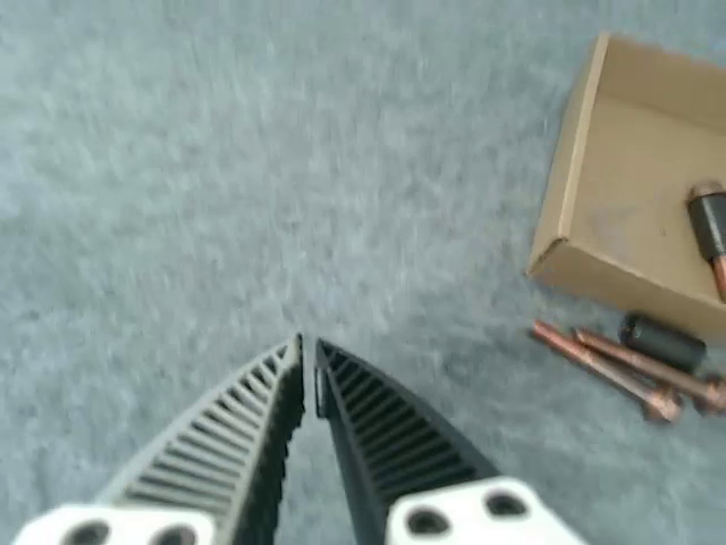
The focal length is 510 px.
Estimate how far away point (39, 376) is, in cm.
23.3
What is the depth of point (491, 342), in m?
0.237
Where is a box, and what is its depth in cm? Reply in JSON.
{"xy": [617, 282], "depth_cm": 22.8}
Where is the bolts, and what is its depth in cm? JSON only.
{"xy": [618, 376], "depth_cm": 23.0}
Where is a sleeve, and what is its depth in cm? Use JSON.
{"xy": [661, 337], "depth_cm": 23.1}
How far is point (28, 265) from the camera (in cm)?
25.4
